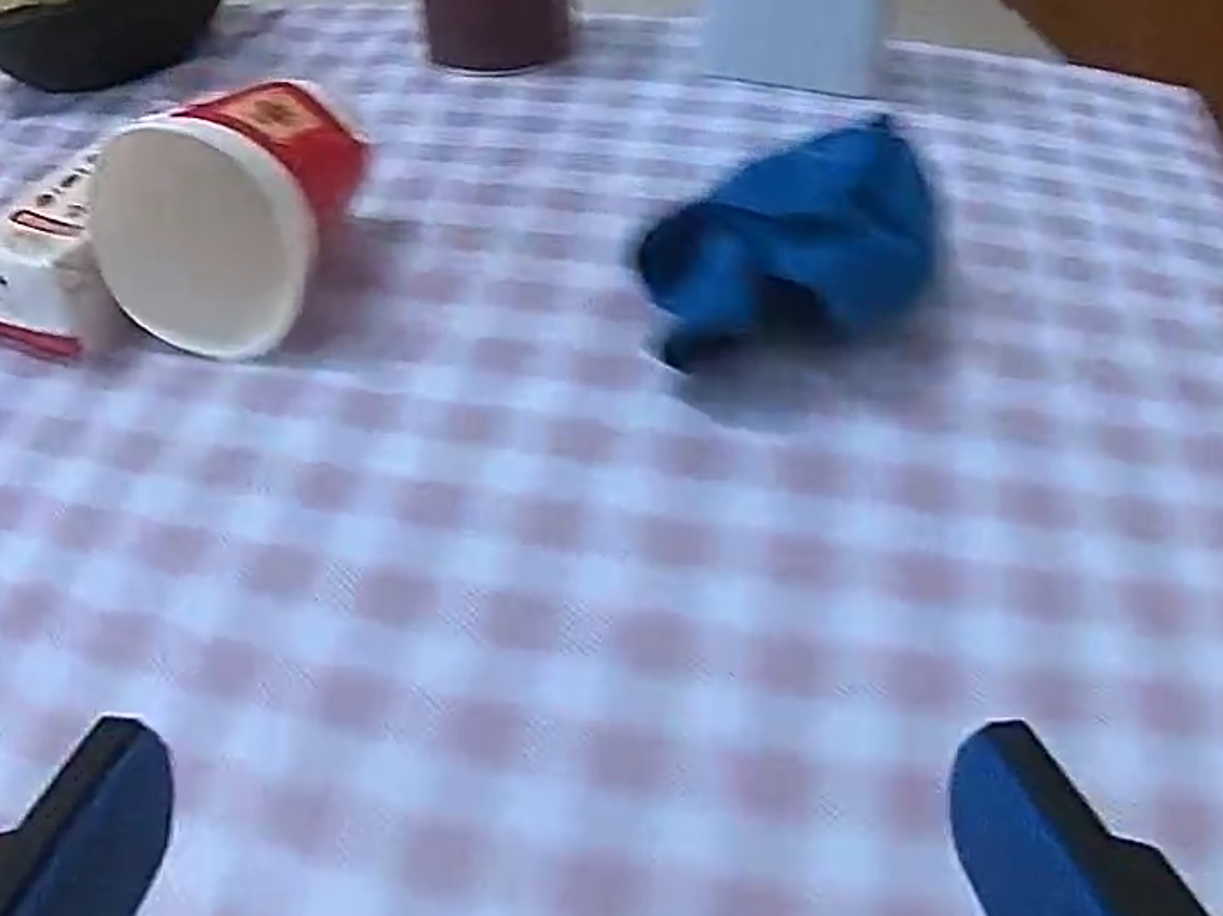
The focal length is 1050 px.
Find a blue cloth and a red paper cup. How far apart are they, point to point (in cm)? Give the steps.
Blue cloth: pixel (817, 237), depth ≈ 25.6 cm
Red paper cup: pixel (218, 204), depth ≈ 27.0 cm
Difference in the image plane ≈ 15.8 cm
Depth difference = 27.0 - 25.6 = 1.4 cm
Distance = sqrt(difference in the image plane^2 + depth difference^2) = sqrt(15.8^2 + 1.4^2) = 15.9 cm
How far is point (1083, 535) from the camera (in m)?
0.232
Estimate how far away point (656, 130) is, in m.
0.388
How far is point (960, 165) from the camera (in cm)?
36.7
